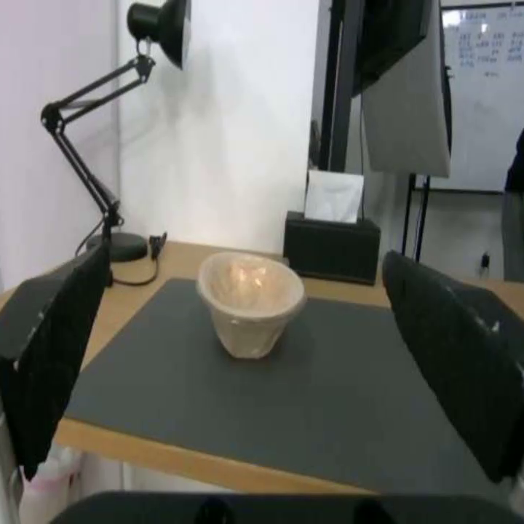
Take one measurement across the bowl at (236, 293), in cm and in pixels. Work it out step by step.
Physical size ≈ 14.6 cm
Endpoints: (199, 267), (284, 328)
Size in pixels = √((284 - 199)² + (328 - 267)²) = 105 px
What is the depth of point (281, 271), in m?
0.563
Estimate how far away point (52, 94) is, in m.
0.994
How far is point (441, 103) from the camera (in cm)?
161.1
